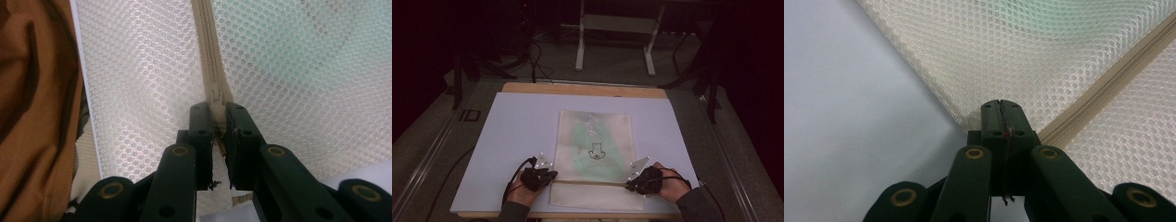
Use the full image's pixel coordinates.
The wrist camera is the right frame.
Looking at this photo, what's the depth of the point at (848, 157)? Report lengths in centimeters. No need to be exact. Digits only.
11
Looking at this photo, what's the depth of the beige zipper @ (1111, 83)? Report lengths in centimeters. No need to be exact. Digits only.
13
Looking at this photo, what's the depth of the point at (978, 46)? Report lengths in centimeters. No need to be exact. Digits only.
14
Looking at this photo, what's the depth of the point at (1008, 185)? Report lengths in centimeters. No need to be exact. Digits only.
8
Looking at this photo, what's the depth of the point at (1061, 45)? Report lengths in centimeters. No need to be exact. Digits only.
14
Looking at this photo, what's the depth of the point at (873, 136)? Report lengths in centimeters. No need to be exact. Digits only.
11
